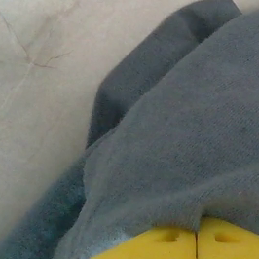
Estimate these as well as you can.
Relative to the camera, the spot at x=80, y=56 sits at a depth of 14.6 centimetres.
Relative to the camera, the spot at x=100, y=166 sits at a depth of 13.1 centimetres.
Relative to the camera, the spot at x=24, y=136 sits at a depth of 14.7 centimetres.
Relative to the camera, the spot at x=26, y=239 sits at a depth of 14.9 centimetres.
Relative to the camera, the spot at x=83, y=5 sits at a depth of 14.2 centimetres.
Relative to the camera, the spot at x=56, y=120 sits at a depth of 14.9 centimetres.
